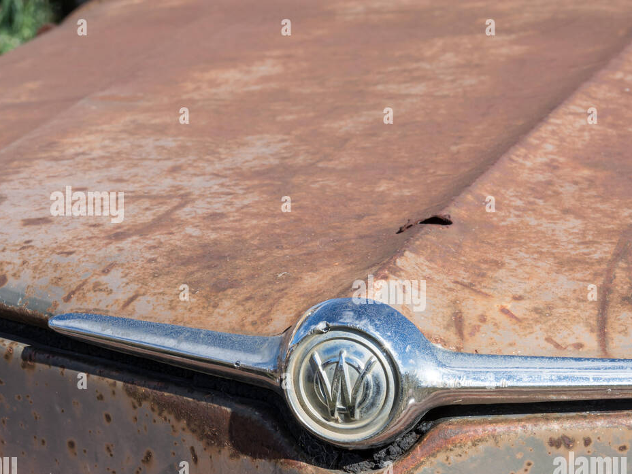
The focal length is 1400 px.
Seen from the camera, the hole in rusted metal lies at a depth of one hundred one centimetres.
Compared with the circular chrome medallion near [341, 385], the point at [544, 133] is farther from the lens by twenty-nine centimetres.
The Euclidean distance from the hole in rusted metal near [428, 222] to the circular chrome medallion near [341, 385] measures eighteen centimetres.
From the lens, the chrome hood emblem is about eighty-eight centimetres away.
